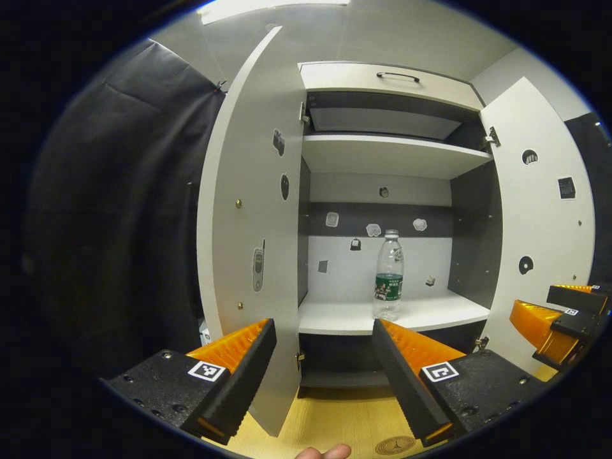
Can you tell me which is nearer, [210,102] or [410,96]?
[410,96]

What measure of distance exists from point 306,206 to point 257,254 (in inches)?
16.13

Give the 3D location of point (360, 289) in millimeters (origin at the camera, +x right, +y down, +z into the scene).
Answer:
(170, 218, 604)

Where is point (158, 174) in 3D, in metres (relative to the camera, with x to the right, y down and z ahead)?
(-0.472, -0.196, 0.498)

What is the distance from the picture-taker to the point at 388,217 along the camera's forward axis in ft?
1.961

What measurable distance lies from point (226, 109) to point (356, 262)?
1.884 ft

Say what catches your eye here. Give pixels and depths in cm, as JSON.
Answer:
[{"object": "cabinet shelf", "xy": [364, 317], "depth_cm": 41.2}, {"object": "bottle", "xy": [389, 275], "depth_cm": 37.3}]

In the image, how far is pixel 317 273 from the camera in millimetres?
626

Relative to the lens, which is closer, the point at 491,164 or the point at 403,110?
the point at 491,164

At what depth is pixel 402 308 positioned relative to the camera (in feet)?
1.473

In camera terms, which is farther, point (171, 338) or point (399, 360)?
point (171, 338)

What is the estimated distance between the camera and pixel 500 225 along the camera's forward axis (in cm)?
30.8

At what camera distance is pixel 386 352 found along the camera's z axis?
0.317 ft

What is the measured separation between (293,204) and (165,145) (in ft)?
1.767

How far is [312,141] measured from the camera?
0.413 meters

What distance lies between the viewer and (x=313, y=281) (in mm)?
627

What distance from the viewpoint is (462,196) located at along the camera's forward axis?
489 mm

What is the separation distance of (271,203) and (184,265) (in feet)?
1.900
